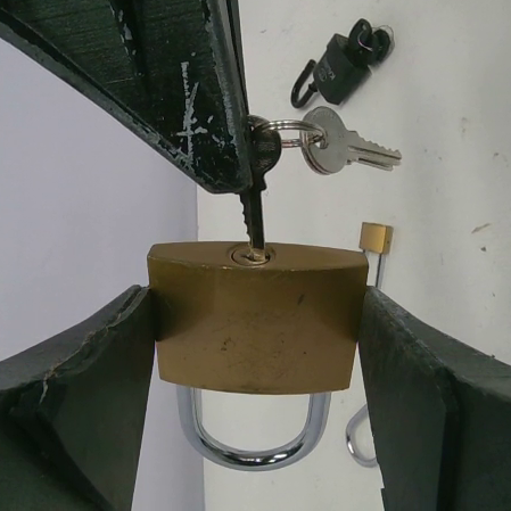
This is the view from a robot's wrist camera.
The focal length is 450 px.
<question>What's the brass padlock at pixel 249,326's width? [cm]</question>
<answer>Somewhere near 6.2 centimeters.</answer>
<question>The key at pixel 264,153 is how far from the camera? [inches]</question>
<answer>4.8 inches.</answer>
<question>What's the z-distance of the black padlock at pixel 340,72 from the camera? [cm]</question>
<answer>Estimated at 44.1 centimeters.</answer>
